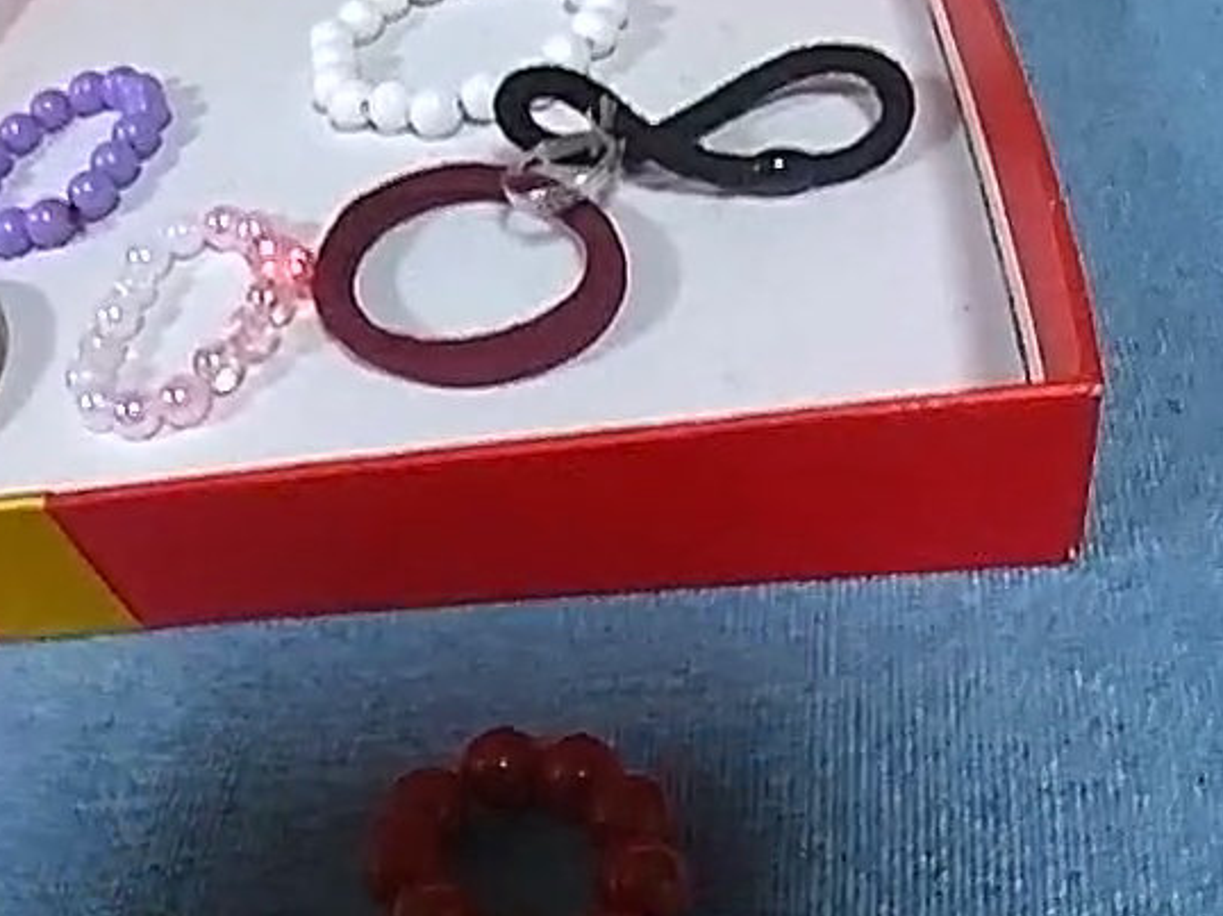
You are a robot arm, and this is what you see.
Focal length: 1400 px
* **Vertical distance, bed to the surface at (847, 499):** 0.016 meters.
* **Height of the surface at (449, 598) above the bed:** 0.000 meters.
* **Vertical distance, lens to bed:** 0.134 meters.
